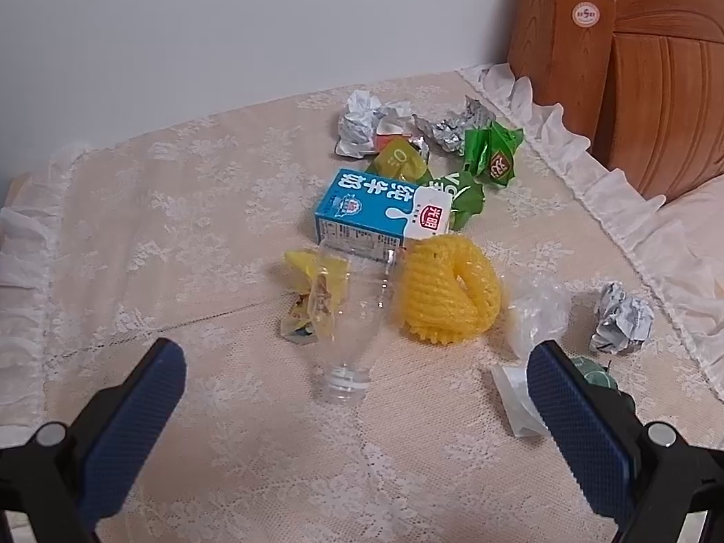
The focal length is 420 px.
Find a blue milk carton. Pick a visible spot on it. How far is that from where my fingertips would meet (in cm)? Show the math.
Where the fingertips would meet: pixel (354, 343), depth ≈ 13.1 cm
Blue milk carton: pixel (365, 211), depth ≈ 34.8 cm
Forward = object depth - fingertip depth = 34.8 - 13.1 = 21.7 cm
Right of the fingertips ≈ 0.8 cm
Down from the fingertips ≈ -5.3 cm
Straight-line distance = √(forward² + right² + down²) = √(21.7² + 0.8² + (-5.3)²) = 22.4 cm
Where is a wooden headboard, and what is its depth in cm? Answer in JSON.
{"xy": [662, 56], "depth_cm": 54.8}
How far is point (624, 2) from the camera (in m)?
0.475
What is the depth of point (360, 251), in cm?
36.3
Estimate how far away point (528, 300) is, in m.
0.290
